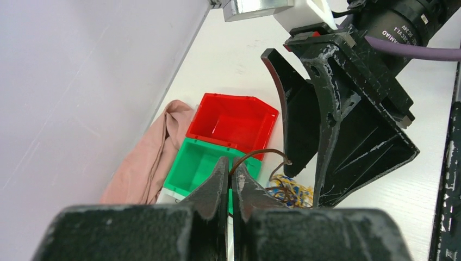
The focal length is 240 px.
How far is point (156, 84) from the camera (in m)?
0.763
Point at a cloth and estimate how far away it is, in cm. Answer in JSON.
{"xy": [133, 187], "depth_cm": 56.3}
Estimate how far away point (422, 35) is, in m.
0.155
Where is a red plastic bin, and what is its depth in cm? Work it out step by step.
Pixel: (232, 123)
Endpoints: (197, 110), (271, 131)
Span in the image = sqrt((271 - 197)**2 + (131 - 110)**2) = 77 px
Real span ~ 18.2 cm
Depth = focal length * real span / span in the image = 240 * 18.2 / 77 = 56.7 cm
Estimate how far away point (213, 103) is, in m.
0.582
